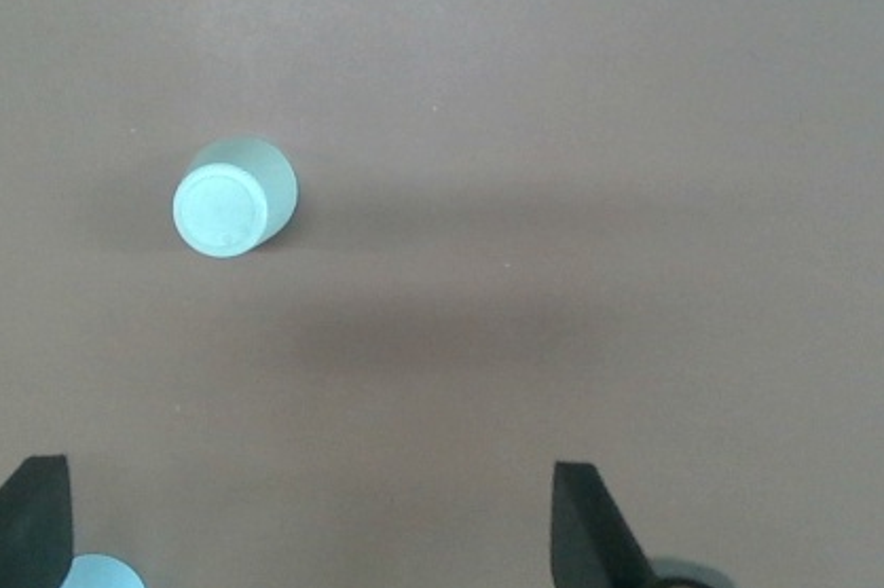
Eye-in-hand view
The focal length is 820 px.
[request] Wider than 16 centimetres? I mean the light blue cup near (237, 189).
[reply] No.
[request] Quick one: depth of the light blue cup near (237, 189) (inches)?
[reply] 18.9 inches.
